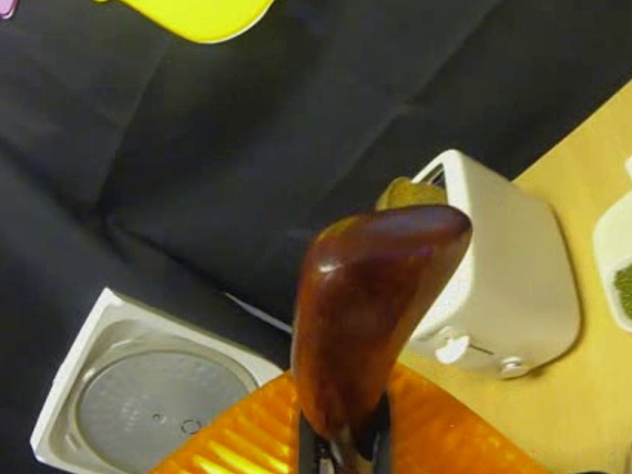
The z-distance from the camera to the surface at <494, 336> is 40.9cm.
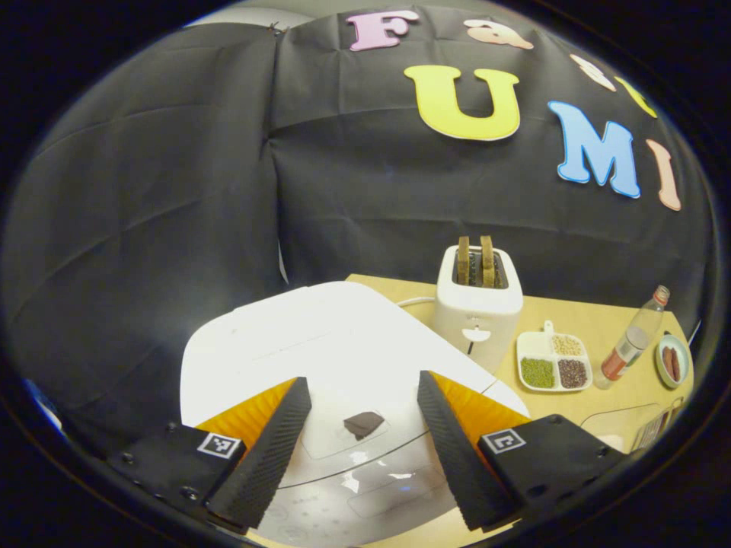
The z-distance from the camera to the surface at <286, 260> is 92.7cm.
